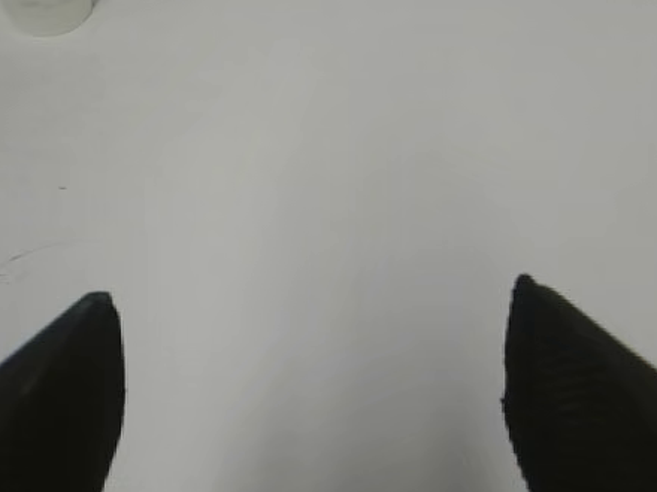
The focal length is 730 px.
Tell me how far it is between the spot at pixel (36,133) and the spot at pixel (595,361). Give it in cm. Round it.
39cm
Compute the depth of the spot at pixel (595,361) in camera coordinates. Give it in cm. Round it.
10cm
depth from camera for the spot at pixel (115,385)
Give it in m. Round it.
0.12m
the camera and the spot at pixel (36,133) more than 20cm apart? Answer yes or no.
Yes
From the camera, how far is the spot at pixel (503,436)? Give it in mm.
342mm
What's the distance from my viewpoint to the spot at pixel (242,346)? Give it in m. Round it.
0.36m
